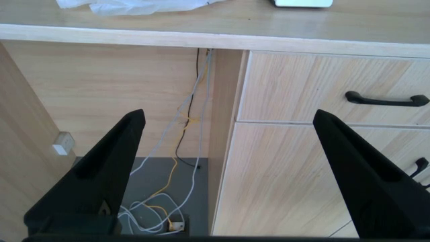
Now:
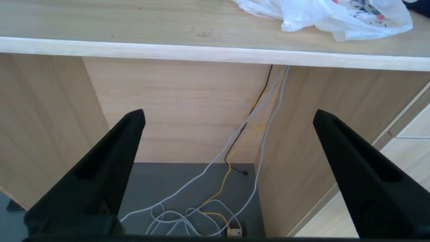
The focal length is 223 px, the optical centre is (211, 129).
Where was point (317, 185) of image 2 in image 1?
[218, 176]
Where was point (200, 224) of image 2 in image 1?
[143, 218]
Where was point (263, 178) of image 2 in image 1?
[208, 172]
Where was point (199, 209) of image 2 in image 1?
[145, 202]
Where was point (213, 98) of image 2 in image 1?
[147, 90]
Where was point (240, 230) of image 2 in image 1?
[182, 223]
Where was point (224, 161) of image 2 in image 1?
[175, 155]
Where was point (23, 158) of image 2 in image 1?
out of view
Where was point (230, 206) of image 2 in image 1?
[175, 199]
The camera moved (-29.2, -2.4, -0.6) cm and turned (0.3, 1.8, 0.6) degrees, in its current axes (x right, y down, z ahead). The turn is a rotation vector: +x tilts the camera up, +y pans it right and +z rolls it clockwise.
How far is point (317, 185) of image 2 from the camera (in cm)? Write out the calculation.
Same point in image 1: (218, 176)
Lens distortion: small
With the camera's turn undone = (218, 176) rotated by (-0.3, -1.8, -0.6) degrees = (211, 177)
Shift in x = 211 − 317 = -106 px
Pixels from centre = 211 − 211 = 0 px
Depth = (focal length × move right − pixels from centre × move ahead) / shift = (223 × (-29.2) − 0 × (-0.6)) / (-106) = (-6511.6 − 0) / (-106) = -6511.6 / (-106) = 61.4 cm
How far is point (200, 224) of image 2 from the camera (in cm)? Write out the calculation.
Same point in image 1: (143, 218)
Lens distortion: small
With the camera's turn undone = (143, 218) rotated by (-0.3, -1.8, -0.6) degrees = (136, 221)
Shift in x = 136 − 200 = -64 px
Pixels from centre = 136 − 211 = -75 px
Depth = (focal length × move right − pixels from centre × move ahead) / shift = (223 × (-29.2) − (-75) × (-0.6)) / (-64) = (-6511.6 − 45) / (-64) = -6556.6 / (-64) = 102.4 cm
